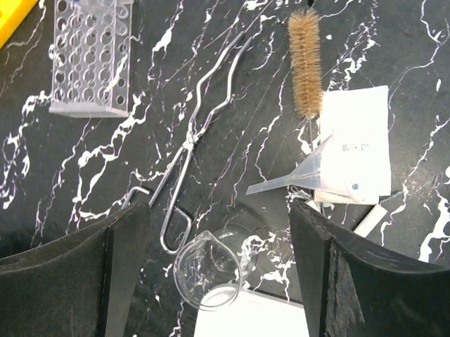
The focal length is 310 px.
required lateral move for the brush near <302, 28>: right
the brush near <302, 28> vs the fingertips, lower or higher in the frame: higher
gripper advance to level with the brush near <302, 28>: 183 mm
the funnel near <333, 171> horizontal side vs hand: right
